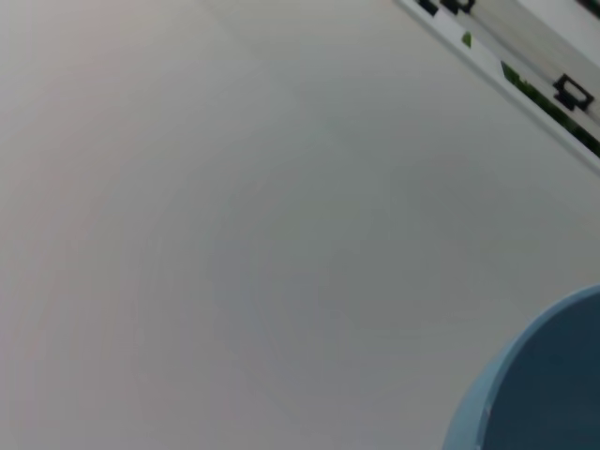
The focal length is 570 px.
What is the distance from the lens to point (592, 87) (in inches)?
74.15

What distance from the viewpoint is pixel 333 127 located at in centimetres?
68.2

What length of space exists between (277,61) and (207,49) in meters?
0.097

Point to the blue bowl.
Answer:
(544, 384)

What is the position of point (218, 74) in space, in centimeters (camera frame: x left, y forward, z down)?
(8.3, 64.0, -17.1)

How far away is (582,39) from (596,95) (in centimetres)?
20.8

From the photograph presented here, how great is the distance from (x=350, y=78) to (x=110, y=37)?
1.087 ft

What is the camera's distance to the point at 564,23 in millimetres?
1953

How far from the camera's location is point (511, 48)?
6.466 ft

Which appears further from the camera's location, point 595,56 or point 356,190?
point 595,56

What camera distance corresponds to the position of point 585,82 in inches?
74.40

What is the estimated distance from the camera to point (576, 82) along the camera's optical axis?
190.7 cm

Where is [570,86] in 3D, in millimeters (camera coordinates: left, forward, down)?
(-919, 1916, -468)

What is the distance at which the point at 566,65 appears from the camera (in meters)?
1.899

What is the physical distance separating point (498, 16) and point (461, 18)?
4.96 inches

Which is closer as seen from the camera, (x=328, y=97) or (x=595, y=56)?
(x=328, y=97)

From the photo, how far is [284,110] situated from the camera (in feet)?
2.151
